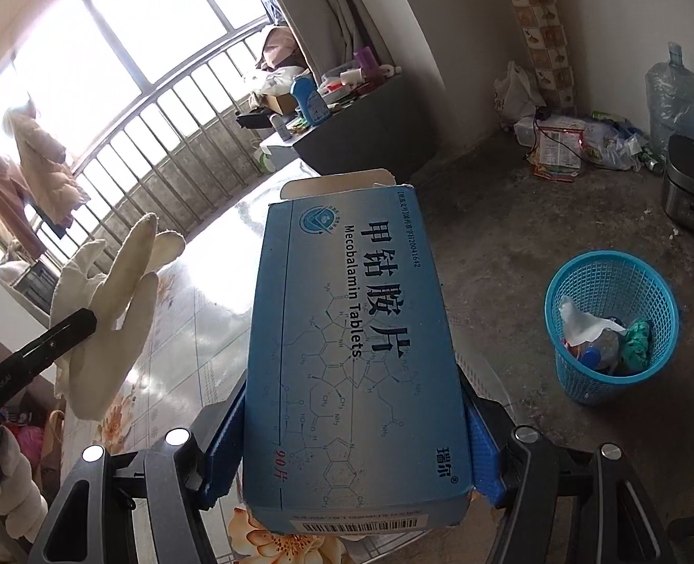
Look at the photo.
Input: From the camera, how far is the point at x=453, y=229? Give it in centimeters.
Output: The point at x=453, y=229 sits about 96.5 centimeters away.
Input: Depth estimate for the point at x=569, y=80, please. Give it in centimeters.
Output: Maybe 90.9 centimeters.
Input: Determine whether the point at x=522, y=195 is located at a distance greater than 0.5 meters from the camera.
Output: yes
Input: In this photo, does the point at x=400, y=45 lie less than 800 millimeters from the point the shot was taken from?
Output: no
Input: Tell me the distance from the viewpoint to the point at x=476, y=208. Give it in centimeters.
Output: 97.7 centimeters.
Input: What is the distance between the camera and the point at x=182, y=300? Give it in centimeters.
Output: That's 42.4 centimeters.
